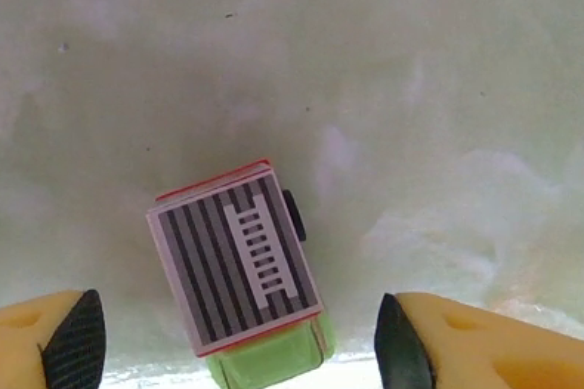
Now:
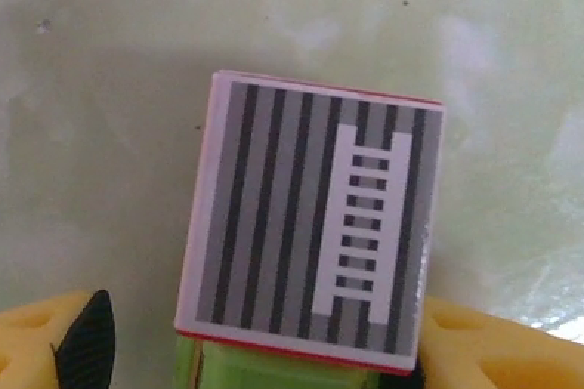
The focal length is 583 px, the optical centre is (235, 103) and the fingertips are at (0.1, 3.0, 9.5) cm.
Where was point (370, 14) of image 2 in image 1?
[283, 109]
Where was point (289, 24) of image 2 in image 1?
[229, 100]
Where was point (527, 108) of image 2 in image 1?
[361, 201]
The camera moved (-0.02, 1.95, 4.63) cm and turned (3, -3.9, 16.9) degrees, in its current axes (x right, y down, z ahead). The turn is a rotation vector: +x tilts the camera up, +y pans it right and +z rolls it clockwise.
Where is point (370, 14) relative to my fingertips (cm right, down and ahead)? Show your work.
Same point in image 1: (283, 109)
Lens distortion: small
Corrected for the turn = (283, 109) rotated by (-3, 3.9, -16.9) degrees = (327, 119)
Parallax in y = 119 - 14 = 105 px
Pixels from centre = 119 - 103 = 16 px
Depth = (focal length * move down - pixels from centre * move ahead) / parallax = (583 * 1.95 - 16 * 4.63) / 105 = (1136.85 - 74.08) / 105 = 1062.77 / 105 = 10.1 cm
Right of the camera = (x - centre x) * depth / focal length = (370 - 235) * 10.1 / 583 = 2.3 cm
Down from the camera = (y - centre y) * depth / focal length = (14 - 103) * 10.1 / 583 = -1.5 cm
Offset = (right, down, depth) - fingertips = (2.3, -1.5, 10.1) - (0.1, 3.0, 9.5) = (2.2, -4.5, 0.6) cm
Between the fingers? no
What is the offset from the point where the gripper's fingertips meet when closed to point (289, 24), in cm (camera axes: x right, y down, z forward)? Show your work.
Same point in image 1: (229, 100)
Lens distortion: small
Corrected for the turn = (229, 100) rotated by (-3, 3.9, -16.9) degrees = (272, 126)
Parallax in y = 126 - 24 = 102 px
Pixels from centre = 126 - 103 = 23 px
Depth = (focal length * move down - pixels from centre * move ahead) / parallax = (583 * 1.95 - 23 * 4.63) / 102 = (1136.85 - 106.49) / 102 = 1030.36 / 102 = 10.1 cm
Right of the camera = (x - centre x) * depth / focal length = (289 - 235) * 10.1 / 583 = 0.9 cm
Down from the camera = (y - centre y) * depth / focal length = (24 - 103) * 10.1 / 583 = -1.4 cm
Offset = (right, down, depth) - fingertips = (0.9, -1.4, 10.1) - (0.1, 3.0, 9.5) = (0.8, -4.4, 0.6) cm
Between the fingers? no
